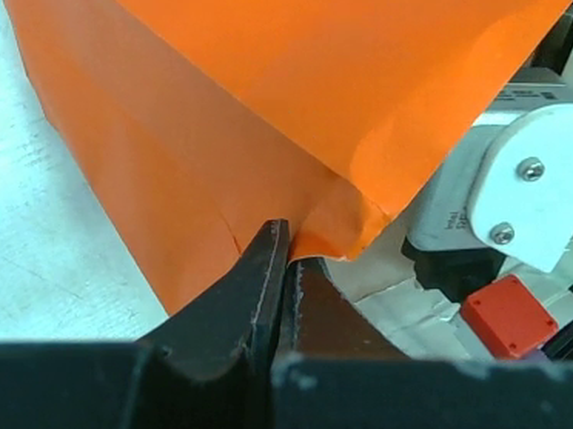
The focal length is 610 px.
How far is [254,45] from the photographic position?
0.455 ft

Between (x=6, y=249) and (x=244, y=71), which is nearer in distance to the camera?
(x=244, y=71)

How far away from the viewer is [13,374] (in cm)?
3.4

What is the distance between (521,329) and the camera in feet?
0.496

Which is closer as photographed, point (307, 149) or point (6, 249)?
point (307, 149)

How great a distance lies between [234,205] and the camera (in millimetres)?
152

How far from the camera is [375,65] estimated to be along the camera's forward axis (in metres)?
0.124

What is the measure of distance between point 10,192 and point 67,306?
0.071 metres

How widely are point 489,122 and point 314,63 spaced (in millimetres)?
40

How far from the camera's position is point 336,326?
8.6 cm

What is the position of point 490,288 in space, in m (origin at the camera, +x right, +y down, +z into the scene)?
(0.052, 0.019, 0.153)

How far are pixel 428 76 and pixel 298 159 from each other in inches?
1.21

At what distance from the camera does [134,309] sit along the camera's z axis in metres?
0.365

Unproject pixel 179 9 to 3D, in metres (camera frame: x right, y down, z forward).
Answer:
(-0.027, -0.052, 0.152)

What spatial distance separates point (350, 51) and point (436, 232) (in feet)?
0.153

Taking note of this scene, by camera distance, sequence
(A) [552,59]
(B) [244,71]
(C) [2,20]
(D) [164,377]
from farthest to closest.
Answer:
(C) [2,20] > (A) [552,59] > (B) [244,71] > (D) [164,377]

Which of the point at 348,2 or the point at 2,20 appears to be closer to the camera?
the point at 348,2

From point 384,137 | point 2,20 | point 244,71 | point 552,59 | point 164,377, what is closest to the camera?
point 164,377

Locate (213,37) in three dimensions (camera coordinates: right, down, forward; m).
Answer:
(-0.017, -0.042, 0.143)

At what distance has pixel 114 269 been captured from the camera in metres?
0.359

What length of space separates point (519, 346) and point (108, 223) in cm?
26.3

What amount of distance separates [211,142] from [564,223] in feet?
0.287

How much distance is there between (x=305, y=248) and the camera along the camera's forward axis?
125 mm
